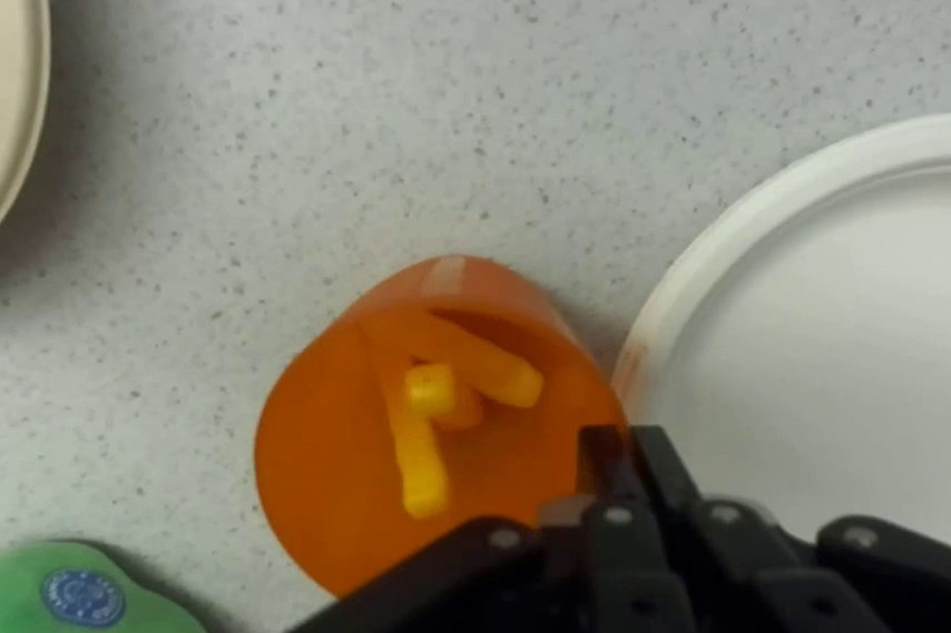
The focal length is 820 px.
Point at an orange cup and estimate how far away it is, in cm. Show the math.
Position in the image: (325, 470)
Endpoints: (277, 536), (565, 323)
Size in the image = sqrt((565 - 277)^2 + (536 - 323)^2) = 358 px
Actual size ≈ 7.9 cm
Distance from the camera = focal length * actual size / size in the image = 820 * 7.9 / 358 = 18.1 cm
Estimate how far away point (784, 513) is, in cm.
28.4
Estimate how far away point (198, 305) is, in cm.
23.7
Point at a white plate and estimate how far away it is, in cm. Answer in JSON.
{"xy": [894, 358], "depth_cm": 26.0}
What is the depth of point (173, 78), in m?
0.211
